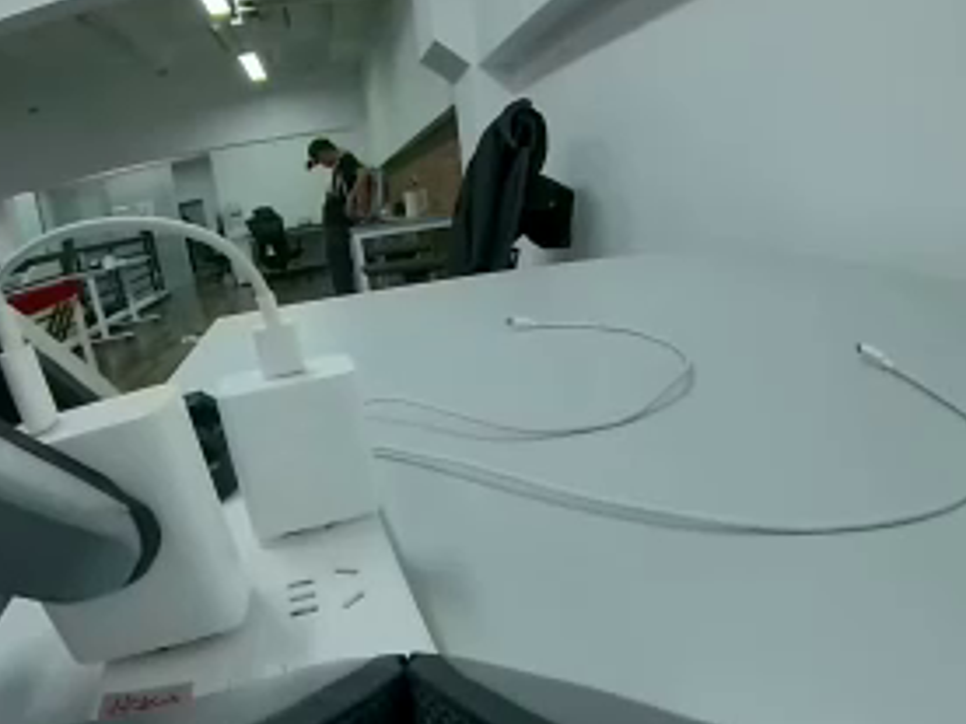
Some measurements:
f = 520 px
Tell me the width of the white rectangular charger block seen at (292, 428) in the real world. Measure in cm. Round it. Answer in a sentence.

The real width of the white rectangular charger block seen at (292, 428) is roughly 4 cm.

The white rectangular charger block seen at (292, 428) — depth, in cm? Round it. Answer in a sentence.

The white rectangular charger block seen at (292, 428) lies at roughly 17 cm from the camera.

